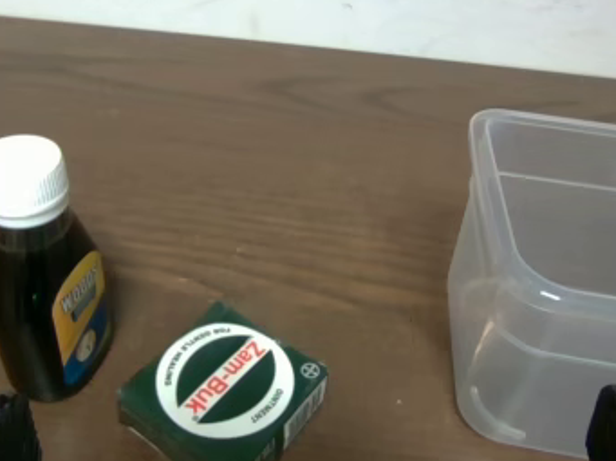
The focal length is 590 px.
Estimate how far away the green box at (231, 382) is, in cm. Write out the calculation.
True size ~ 6.3 cm
Edges: (172, 459), (268, 336)
Size in pixels = sqrt((268 - 172)**2 + (459 - 336)**2) = 156 px
Depth = focal length * true size / size in pixels = 590 * 6.3 / 156 = 23.8 cm
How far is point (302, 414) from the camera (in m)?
0.241
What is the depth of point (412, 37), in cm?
57.3
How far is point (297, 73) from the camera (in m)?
0.537
